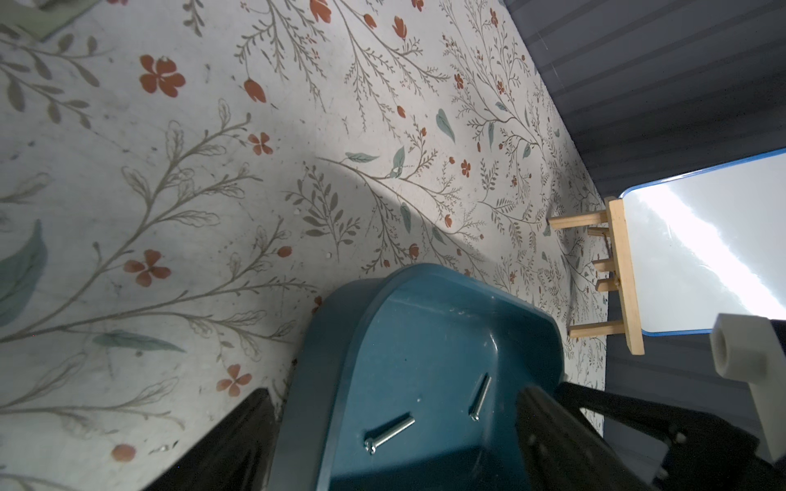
Prompt: So is the easel at [624, 272] left of the fingers, or right of them?
A: right B: left
Response: A

Prompt: From the tips of the fingers, how far forward along the approach axis is the easel at [624, 272]?
A: 13 cm B: 25 cm
Response: B

